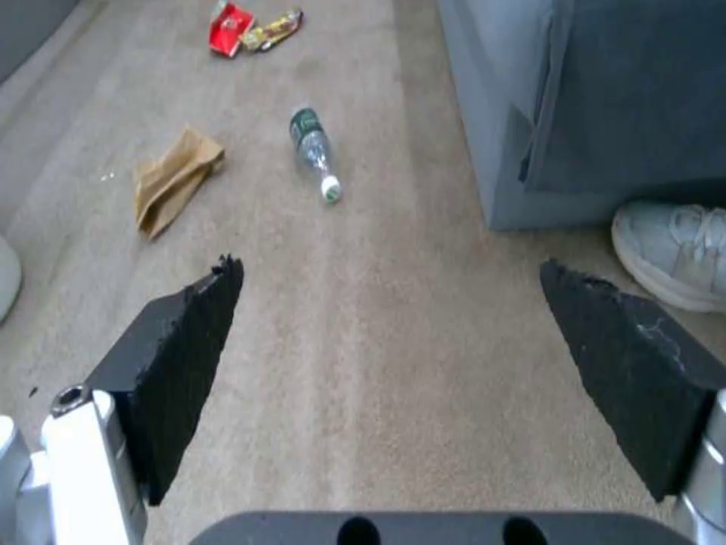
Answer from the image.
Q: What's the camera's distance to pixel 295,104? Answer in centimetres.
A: Around 81 cm
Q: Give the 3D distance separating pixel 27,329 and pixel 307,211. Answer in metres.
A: Around 0.46 m
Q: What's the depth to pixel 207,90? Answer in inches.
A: Around 35 in
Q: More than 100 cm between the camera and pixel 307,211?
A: No
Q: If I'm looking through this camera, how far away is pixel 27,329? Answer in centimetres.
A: Around 58 cm
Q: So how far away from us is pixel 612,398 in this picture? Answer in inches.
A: Around 4 in
